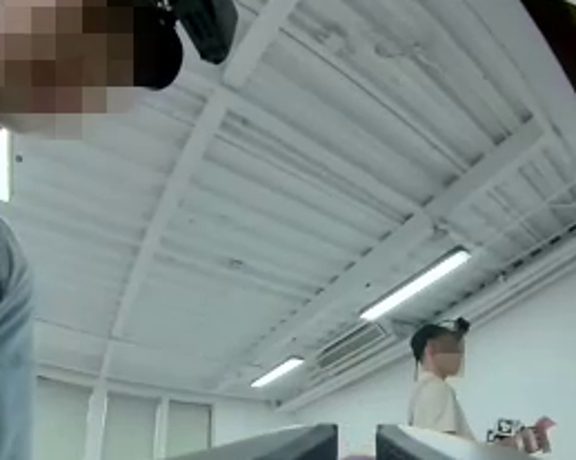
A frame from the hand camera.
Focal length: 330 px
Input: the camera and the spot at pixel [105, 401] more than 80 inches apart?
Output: yes
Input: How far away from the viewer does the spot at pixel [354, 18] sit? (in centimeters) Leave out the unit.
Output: 157.2
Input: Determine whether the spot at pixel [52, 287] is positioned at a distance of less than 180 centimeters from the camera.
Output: no
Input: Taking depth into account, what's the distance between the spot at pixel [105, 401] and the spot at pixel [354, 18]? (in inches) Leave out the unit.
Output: 201.4
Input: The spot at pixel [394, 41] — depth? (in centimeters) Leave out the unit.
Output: 163.8
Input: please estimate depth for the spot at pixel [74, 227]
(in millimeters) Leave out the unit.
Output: 2563
